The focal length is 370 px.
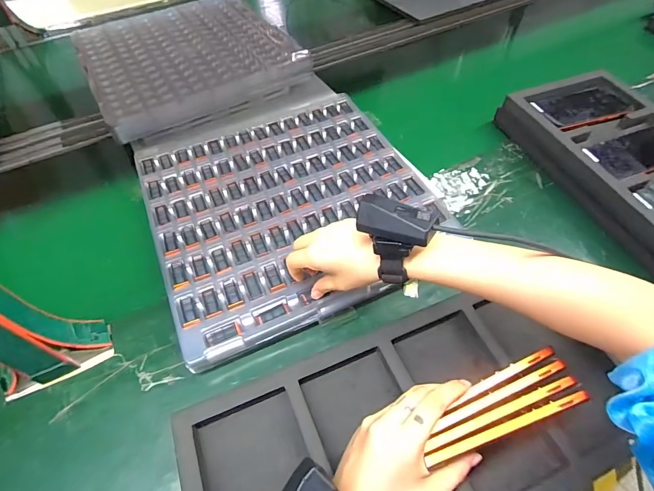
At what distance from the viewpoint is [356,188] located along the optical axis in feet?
1.851

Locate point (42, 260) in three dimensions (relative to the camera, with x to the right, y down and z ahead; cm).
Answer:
(-81.4, 4.3, 105.5)

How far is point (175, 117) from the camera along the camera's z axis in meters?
0.656

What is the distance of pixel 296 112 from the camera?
2.215 ft

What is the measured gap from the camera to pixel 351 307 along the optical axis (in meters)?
0.473

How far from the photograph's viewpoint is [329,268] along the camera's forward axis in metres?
0.391

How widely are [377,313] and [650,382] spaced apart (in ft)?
0.928

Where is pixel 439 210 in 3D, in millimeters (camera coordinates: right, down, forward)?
(163, -51, 532)

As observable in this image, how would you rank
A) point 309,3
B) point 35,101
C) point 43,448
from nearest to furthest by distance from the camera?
point 43,448
point 35,101
point 309,3

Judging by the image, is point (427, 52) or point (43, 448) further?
point (427, 52)

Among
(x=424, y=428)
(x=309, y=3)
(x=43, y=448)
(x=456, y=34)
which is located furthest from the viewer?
(x=456, y=34)

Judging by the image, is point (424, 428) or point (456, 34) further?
point (456, 34)

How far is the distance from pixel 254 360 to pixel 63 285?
957 mm

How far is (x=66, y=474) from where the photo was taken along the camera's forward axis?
389mm

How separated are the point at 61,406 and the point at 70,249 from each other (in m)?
0.855

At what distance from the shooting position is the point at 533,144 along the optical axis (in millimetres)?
641

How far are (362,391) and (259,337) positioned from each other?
134 millimetres

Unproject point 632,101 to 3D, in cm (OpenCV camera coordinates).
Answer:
(54.2, -25.6, 65.3)

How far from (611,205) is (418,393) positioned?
43.8 cm

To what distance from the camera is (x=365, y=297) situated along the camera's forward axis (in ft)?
1.551

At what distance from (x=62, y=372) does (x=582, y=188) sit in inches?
30.05

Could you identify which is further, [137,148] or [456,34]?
[456,34]

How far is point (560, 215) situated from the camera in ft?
1.912
